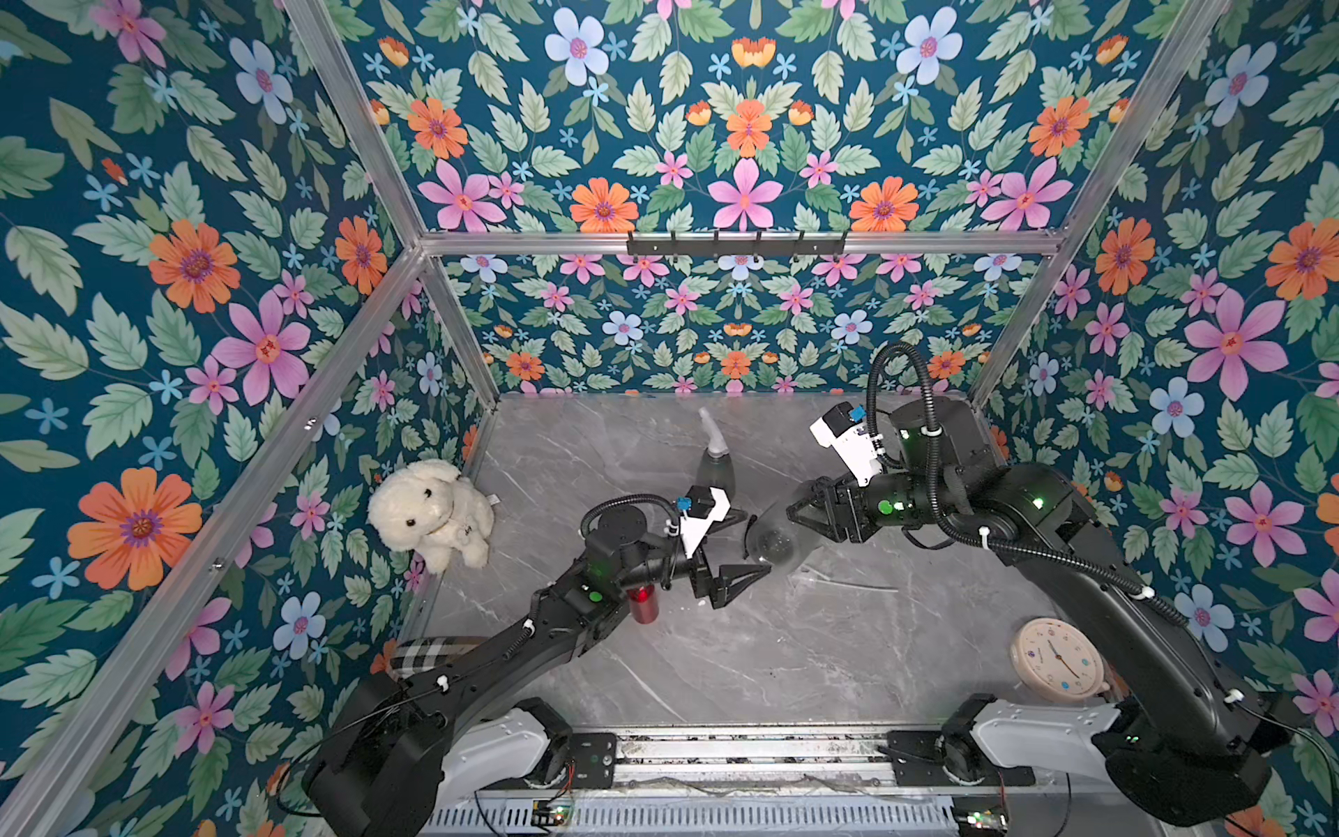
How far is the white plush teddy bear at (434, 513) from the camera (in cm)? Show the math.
Edges: (380, 479), (487, 547)
Actual size ≈ 21.7 cm
Size in the image = √((487 - 380)² + (547 - 479)²) = 127 px
Focal length ≈ 510 px
Distance = focal length × actual size / size in the image = 510 × 21.7 / 127 = 87.1 cm
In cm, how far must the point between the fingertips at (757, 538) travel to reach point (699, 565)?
10.8
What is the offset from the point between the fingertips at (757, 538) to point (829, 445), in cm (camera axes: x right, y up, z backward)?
7.0, 12.9, 12.2
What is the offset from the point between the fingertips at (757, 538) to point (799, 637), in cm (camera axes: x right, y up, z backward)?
8.8, -20.1, -17.0
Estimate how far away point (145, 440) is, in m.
0.52
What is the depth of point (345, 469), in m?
0.80
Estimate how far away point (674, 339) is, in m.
1.15
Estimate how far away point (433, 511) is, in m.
0.84
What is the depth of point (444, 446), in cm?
109.2
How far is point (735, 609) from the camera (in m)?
0.91
